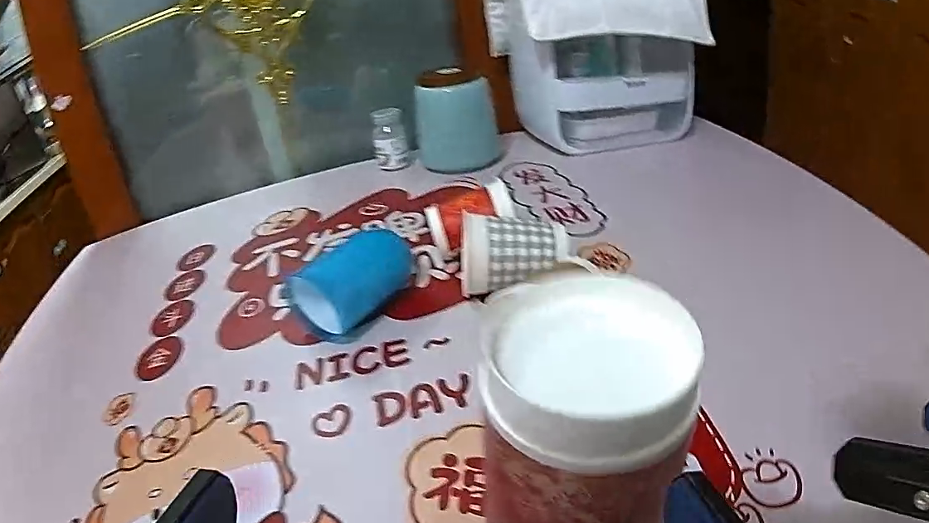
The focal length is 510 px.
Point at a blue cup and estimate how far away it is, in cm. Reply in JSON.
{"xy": [352, 280], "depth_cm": 41.0}
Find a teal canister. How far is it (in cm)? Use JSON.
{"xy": [454, 103], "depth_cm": 61.7}
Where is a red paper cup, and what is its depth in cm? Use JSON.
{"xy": [592, 365], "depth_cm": 13.5}
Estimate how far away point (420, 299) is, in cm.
45.8
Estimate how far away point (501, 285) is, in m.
0.424
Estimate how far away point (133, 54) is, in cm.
61.5
